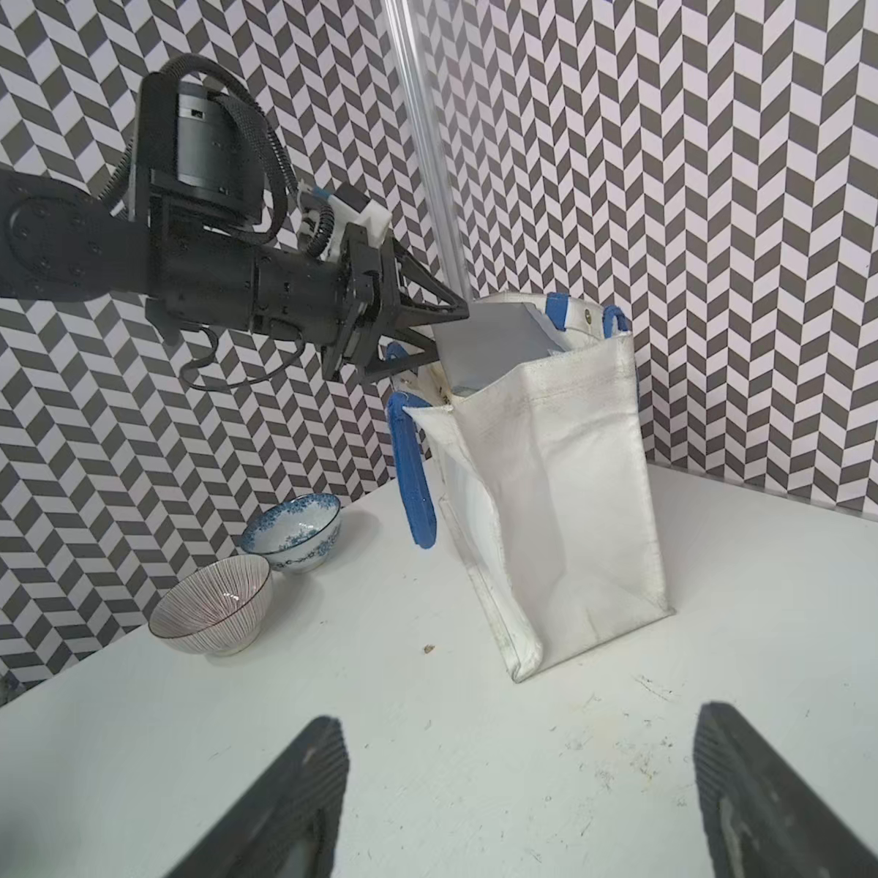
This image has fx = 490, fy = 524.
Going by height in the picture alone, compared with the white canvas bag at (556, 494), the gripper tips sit lower.
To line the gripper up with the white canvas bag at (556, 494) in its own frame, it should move 0.047 m to the right and 0.096 m down.
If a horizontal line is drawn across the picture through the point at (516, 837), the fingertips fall above it.
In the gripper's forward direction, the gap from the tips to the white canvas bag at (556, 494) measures 0.251 m.
